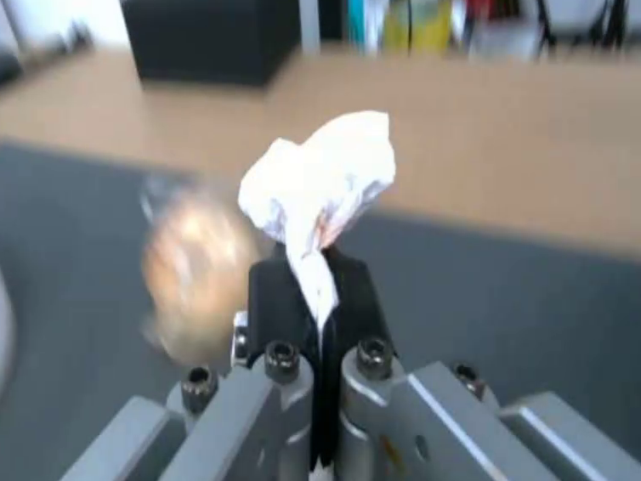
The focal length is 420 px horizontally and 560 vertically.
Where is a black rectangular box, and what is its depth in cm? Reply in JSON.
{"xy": [207, 23], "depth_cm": 47.9}
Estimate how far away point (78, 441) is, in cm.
24.6
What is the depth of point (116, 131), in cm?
49.2
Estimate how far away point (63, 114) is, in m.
0.556
